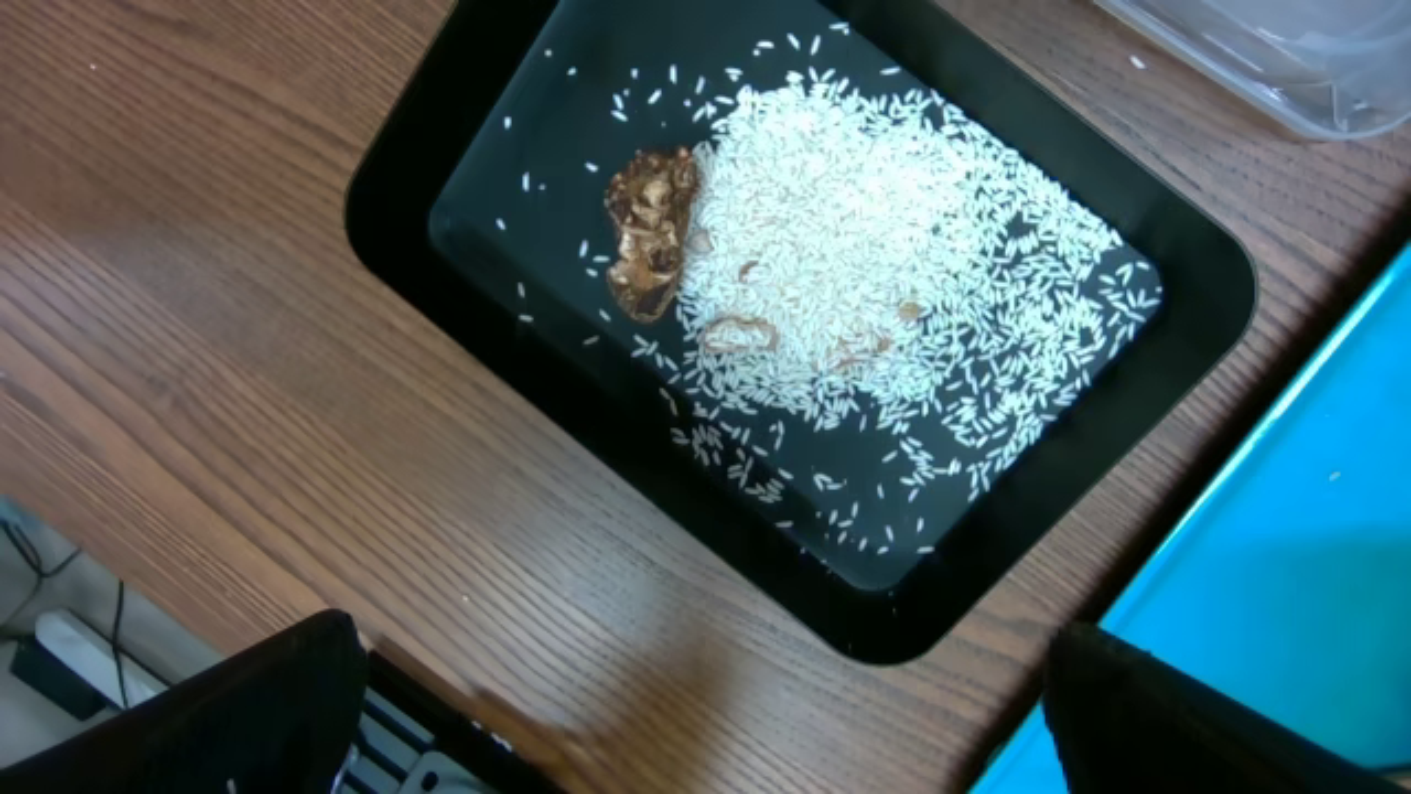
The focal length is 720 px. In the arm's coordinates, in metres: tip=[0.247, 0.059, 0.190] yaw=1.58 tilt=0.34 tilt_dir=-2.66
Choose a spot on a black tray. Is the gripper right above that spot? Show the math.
Black tray: at (878, 603)
Going straight down, the gripper lands at: (785, 413)
Offset right in the picture ≈ 0.039 m
Offset up in the picture ≈ -0.076 m
Picture right, in the arm's axes = (cos(yaw), sin(yaw)) = (cos(1.58), sin(1.58)) = (-0.009, 1.000)
Picture up, in the arm's axes = (-sin(yaw), cos(yaw)) = (-1.000, -0.009)
Move = offset right × picture right + offset up × picture up = 0.039 × (-0.009, 1.000) + (-0.076) × (-1.000, -0.009) = (0.076, 0.040) m
New position = tip + move = (0.247, 0.059) + (0.076, 0.040) = (0.323, 0.099) m
Distance to move = √(0.076² + 0.040²) = 0.086 m
Lined up (within 0.02 m)? 0.086 ≥ 0.02, so no
